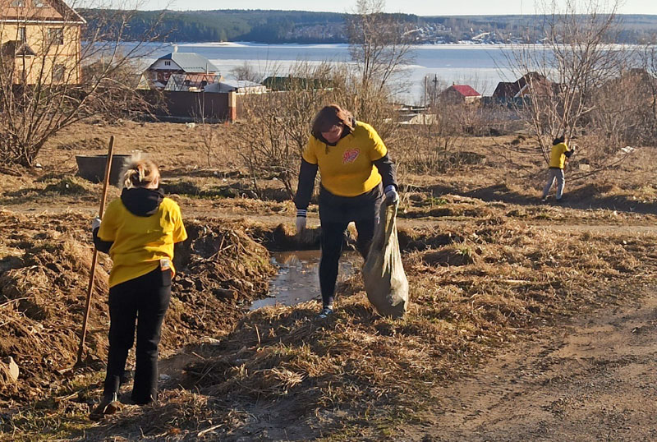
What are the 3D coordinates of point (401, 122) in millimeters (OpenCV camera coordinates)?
(1736, -2344, 18469)

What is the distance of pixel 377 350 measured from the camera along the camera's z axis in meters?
5.55

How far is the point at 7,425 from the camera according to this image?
4.91 meters

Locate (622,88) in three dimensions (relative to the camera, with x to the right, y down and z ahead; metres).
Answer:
(11.97, -5.41, 31.52)

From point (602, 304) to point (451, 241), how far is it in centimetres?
335

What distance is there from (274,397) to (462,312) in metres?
2.21

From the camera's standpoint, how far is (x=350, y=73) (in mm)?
16406

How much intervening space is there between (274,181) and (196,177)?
286 cm

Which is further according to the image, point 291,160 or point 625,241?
point 291,160

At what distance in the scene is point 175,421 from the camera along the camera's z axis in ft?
15.0

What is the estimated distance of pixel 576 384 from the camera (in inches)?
204

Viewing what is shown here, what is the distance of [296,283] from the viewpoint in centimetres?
966

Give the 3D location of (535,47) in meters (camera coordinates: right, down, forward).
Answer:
(5.99, -5.02, 22.34)

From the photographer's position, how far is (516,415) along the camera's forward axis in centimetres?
468

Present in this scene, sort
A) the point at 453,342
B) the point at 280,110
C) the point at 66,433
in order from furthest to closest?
the point at 280,110 > the point at 453,342 > the point at 66,433

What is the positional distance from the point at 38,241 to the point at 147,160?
13.7 ft

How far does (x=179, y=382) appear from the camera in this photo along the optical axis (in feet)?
19.1

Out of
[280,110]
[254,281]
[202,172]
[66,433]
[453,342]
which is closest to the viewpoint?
[66,433]

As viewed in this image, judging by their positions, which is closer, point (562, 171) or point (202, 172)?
point (562, 171)

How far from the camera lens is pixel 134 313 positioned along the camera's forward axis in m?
4.97

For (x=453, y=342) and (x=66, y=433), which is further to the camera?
(x=453, y=342)

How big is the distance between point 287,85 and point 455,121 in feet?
57.0

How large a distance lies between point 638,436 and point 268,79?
13238 mm
